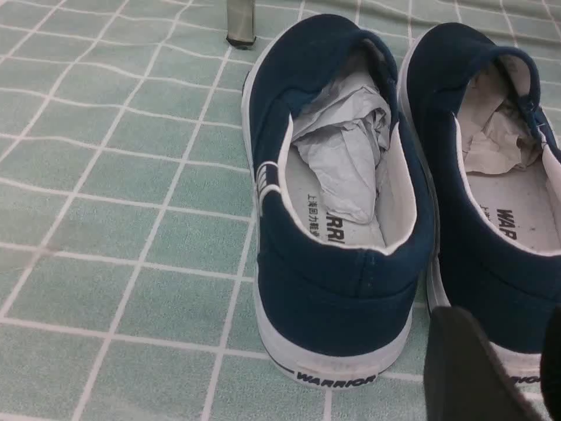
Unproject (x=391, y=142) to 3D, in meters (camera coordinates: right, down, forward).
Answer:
(0.054, -0.032, 0.252)

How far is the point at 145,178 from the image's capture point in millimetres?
319

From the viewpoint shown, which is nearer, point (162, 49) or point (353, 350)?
point (353, 350)

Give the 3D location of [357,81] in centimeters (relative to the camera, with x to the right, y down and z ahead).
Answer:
(4.0, -6.7, 27.2)

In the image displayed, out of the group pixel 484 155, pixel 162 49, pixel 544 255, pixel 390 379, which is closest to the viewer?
pixel 544 255

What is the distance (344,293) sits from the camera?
18.7cm

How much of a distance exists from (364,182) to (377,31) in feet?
0.833

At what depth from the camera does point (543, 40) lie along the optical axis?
0.496 metres

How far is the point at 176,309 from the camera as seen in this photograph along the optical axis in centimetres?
25.7

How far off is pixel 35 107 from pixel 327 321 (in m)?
0.268

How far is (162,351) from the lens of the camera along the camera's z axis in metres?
0.241

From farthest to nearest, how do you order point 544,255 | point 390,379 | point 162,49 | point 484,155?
point 162,49, point 484,155, point 390,379, point 544,255

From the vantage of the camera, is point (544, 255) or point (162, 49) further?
point (162, 49)

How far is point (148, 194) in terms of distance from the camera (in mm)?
310

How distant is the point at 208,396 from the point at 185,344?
1.11 inches

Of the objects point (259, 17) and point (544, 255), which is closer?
point (544, 255)

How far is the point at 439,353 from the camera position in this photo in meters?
0.099

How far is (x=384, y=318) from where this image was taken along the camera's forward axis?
0.645 ft

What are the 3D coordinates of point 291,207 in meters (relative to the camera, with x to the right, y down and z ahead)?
(0.004, -0.001, 0.195)

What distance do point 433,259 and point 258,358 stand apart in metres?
0.095

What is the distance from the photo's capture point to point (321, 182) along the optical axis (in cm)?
28.2

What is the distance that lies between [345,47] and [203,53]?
7.72 inches

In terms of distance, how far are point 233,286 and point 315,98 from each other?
10.5 cm
